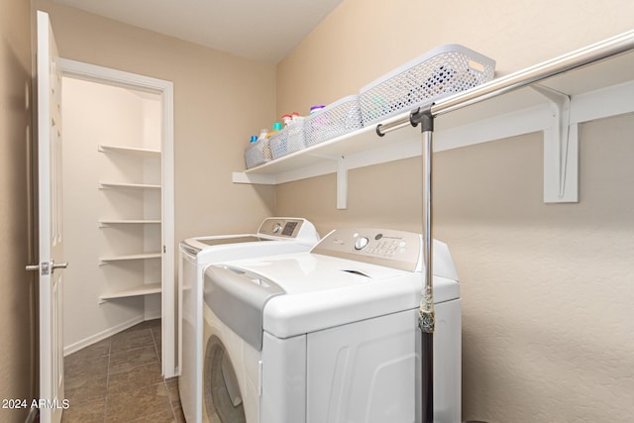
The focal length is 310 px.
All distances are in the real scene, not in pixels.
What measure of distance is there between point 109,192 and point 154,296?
46.1 inches

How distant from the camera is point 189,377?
1.44 meters

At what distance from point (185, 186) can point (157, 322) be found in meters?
1.81

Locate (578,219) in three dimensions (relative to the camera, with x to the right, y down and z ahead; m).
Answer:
(0.73, 0.02, 0.87)

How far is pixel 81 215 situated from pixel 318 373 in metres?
2.94

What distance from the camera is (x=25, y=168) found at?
1.60m

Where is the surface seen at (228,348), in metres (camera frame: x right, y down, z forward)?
(-0.26, 0.41, 0.91)

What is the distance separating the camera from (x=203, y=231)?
7.57 ft

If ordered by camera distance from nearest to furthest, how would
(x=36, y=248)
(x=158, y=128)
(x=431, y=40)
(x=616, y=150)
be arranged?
(x=616, y=150), (x=431, y=40), (x=36, y=248), (x=158, y=128)

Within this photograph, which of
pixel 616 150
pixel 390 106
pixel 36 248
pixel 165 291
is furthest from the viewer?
pixel 165 291

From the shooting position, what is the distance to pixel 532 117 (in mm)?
949

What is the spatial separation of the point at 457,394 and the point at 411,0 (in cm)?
159

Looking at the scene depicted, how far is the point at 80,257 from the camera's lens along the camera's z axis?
8.95 feet

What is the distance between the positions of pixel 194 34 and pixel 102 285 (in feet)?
7.76

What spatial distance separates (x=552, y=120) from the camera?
899mm

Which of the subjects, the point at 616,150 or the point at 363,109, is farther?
the point at 363,109

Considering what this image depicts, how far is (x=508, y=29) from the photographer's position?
3.40 feet

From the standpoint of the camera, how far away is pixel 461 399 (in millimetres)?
1060

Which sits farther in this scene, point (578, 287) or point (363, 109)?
point (363, 109)

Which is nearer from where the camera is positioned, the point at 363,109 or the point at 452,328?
the point at 452,328

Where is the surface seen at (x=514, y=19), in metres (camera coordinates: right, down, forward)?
(0.65, -0.64, 1.02)

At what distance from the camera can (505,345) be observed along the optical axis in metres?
1.03

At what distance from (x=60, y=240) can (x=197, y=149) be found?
1.01 meters
